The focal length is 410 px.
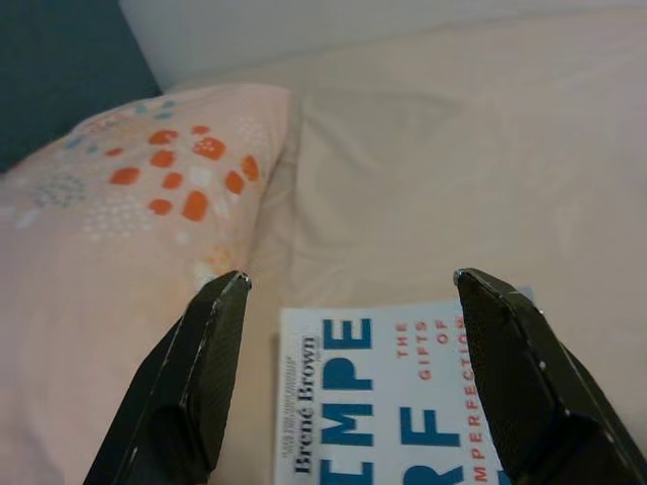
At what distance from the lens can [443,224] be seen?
439 mm

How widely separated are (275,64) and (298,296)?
24.24 inches

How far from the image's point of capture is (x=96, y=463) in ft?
0.197

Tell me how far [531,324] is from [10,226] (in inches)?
17.09

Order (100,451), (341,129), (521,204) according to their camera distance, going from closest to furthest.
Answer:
1. (100,451)
2. (521,204)
3. (341,129)

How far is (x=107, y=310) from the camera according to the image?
30.8 cm

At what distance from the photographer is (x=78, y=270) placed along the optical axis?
326 mm

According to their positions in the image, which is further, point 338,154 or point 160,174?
point 338,154

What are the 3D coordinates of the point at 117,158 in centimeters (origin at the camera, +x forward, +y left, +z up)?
(42.8, 21.9, 8.6)

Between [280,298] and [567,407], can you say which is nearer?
[567,407]

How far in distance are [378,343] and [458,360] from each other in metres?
0.060

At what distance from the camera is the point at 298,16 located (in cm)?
82.6

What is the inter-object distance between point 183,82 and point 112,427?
94.6 centimetres

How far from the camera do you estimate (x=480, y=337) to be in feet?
0.313

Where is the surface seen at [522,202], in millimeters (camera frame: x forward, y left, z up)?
(434, -208, 40)

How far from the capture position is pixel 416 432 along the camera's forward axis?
28.3 cm

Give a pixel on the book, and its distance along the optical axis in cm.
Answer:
[393, 395], 29.8 cm

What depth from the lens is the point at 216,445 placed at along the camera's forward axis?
0.081 metres
